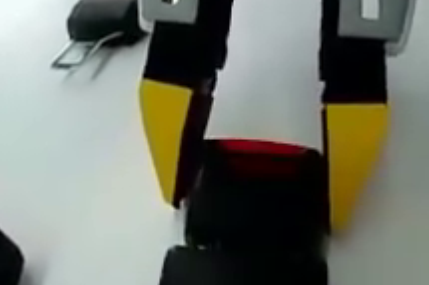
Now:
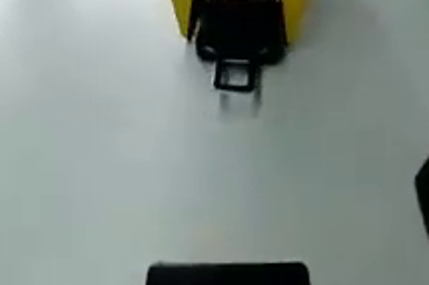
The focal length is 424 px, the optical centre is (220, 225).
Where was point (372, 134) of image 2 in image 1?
hidden
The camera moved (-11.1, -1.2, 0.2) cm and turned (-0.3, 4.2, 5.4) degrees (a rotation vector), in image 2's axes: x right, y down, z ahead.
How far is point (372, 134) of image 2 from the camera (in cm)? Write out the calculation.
In image 1: hidden, so can't triangulate
Estimated depth: about 20.2 cm
